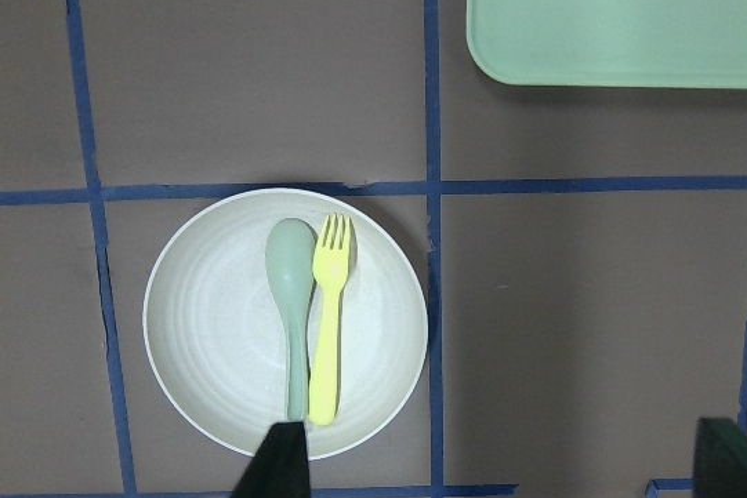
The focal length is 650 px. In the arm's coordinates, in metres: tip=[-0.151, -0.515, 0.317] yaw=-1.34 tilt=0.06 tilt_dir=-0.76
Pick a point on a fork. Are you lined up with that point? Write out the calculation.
Fork: pixel (333, 246)
Going straight down, the gripper lands at: (458, 256)
Error right in the picture ≈ -0.088 m
Error up in the picture ≈ 0.011 m
Picture right, in the arm's axes = (cos(yaw), sin(yaw)) = (cos(-1.34), sin(-1.34)) = (0.229, -0.973)
Picture up, in the arm's axes = (-sin(yaw), cos(yaw)) = (0.973, 0.229)
Move = error right × picture right + error up × picture up = -0.088 × (0.229, -0.973) + 0.011 × (0.973, 0.229) = (-0.009, 0.088) m
New position = tip + move = (-0.151, -0.515) + (-0.009, 0.088) = (-0.160, -0.427) m
Length of the move = √((-0.009)² + 0.088²) = 0.088 m
Lined up (within 0.02 m)? 0.088 ≥ 0.02, so no
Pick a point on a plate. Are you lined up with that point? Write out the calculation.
Plate: pixel (210, 319)
Going straight down, the gripper lands at: (458, 256)
Error right in the picture ≈ -0.183 m
Error up in the picture ≈ -0.043 m
Picture right, in the arm's axes = (cos(yaw), sin(yaw)) = (cos(-1.34), sin(-1.34)) = (0.229, -0.973)
Picture up, in the arm's axes = (-sin(yaw), cos(yaw)) = (0.973, 0.229)
Move = error right × picture right + error up × picture up = -0.183 × (0.229, -0.973) + (-0.043) × (0.973, 0.229) = (-0.084, 0.168) m
New position = tip + move = (-0.151, -0.515) + (-0.084, 0.168) = (-0.235, -0.347) m
Length of the move = √((-0.084)² + 0.168²) = 0.188 m
Lined up (within 0.02 m)? 0.188 ≥ 0.02, so no
